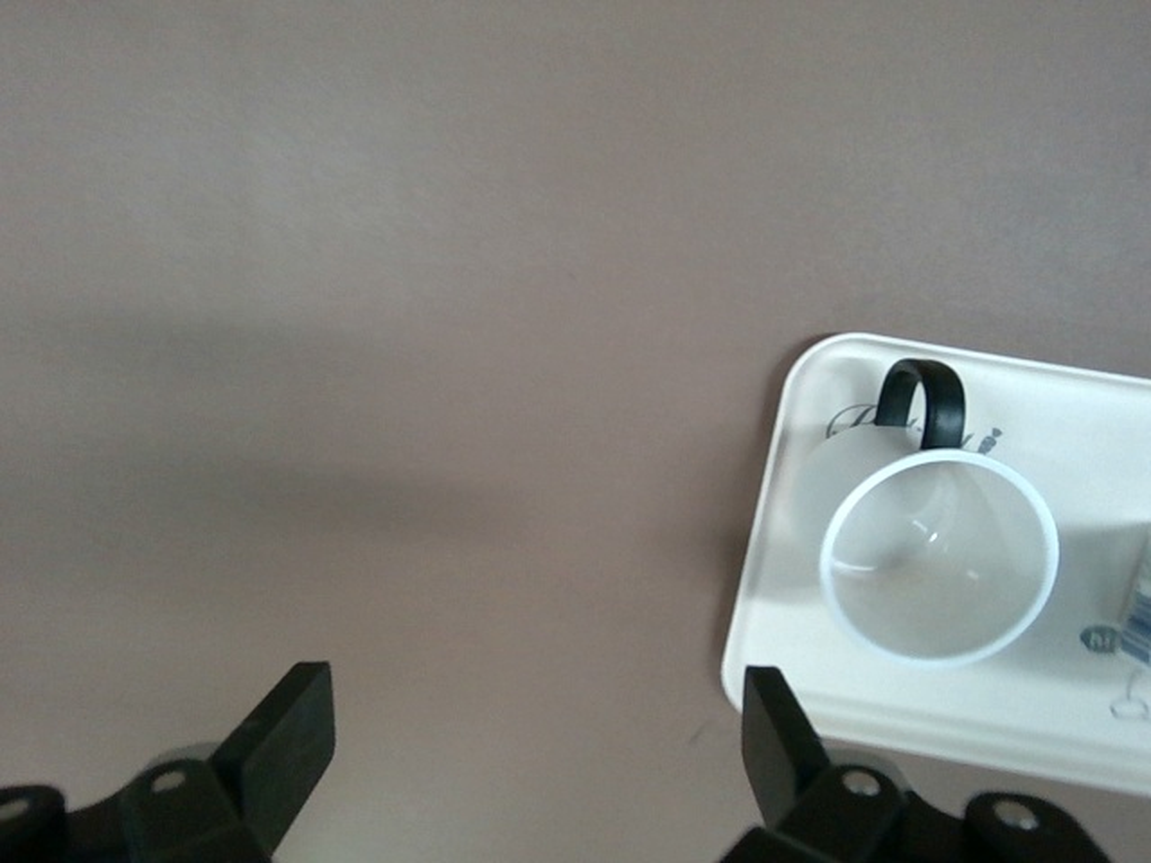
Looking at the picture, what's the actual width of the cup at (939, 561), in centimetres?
8.8 cm.

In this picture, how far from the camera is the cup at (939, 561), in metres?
0.357 m.

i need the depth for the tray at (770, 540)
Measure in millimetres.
369 mm.

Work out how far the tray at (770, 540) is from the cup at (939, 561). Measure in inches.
3.4 in.

